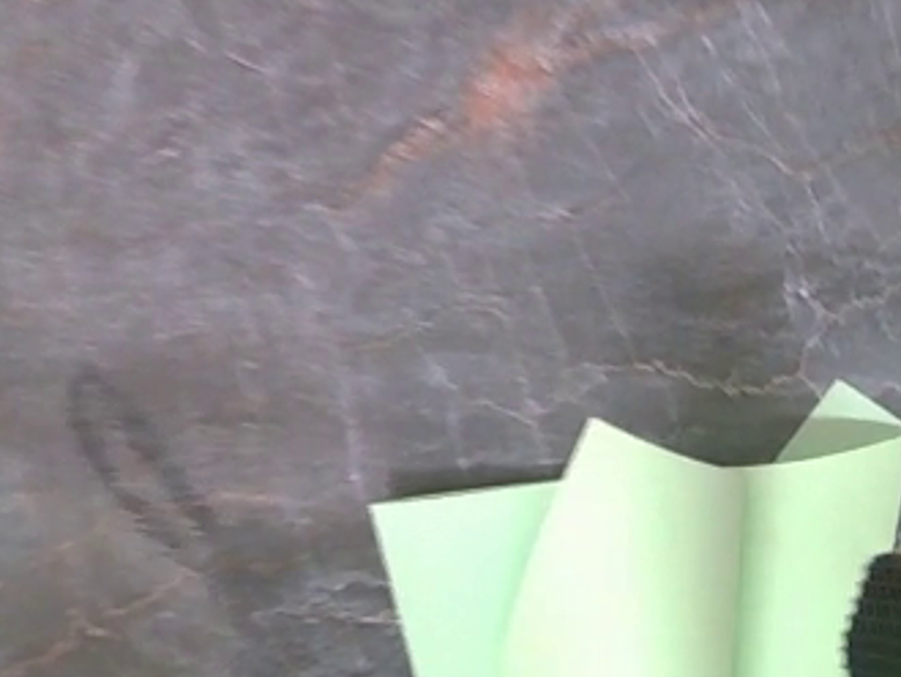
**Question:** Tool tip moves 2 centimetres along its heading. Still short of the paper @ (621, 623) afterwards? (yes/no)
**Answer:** yes

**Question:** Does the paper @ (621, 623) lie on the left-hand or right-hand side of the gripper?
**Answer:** right

